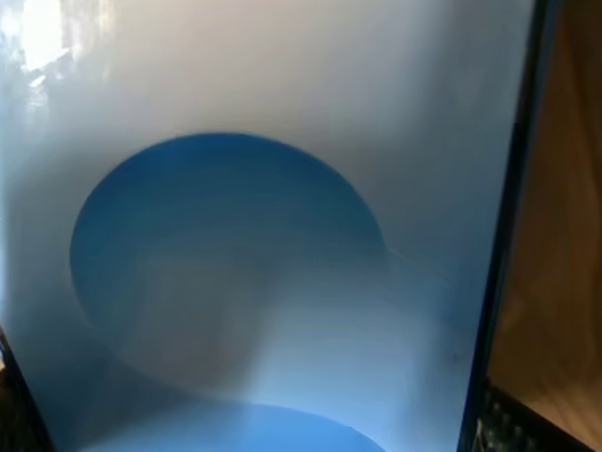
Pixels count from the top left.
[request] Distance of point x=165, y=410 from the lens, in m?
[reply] 0.085
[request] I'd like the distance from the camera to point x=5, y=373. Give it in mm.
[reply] 85
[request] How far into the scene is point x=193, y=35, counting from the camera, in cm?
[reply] 6.1
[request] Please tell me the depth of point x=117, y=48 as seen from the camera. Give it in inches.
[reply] 2.4
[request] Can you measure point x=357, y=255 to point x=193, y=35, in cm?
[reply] 3.7
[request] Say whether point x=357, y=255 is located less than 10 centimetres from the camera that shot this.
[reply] Yep
